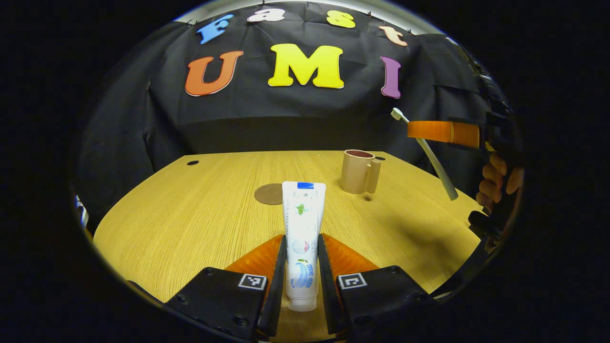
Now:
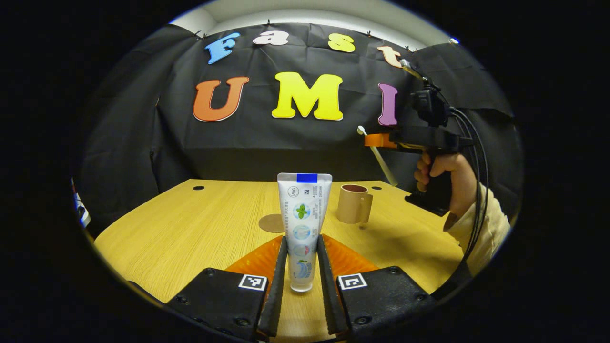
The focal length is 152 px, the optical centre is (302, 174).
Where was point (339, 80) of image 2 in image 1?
[339, 51]
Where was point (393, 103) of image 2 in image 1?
[396, 76]
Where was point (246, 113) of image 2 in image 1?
[241, 84]
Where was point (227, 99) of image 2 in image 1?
[220, 72]
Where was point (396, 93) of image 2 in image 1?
[399, 67]
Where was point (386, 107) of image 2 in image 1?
[389, 79]
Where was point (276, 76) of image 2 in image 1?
[272, 48]
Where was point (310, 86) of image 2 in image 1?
[308, 56]
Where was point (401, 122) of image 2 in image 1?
[405, 95]
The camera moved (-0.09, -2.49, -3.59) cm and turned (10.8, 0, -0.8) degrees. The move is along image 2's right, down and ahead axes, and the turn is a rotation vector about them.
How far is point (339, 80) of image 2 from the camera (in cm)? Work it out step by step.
Same point in image 1: (339, 51)
Lens distortion: too large to triangulate
Depth by eye ≈ 64.9 cm
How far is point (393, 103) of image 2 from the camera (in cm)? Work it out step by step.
Same point in image 1: (396, 76)
Lens distortion: too large to triangulate
Depth by eye ≈ 68.5 cm
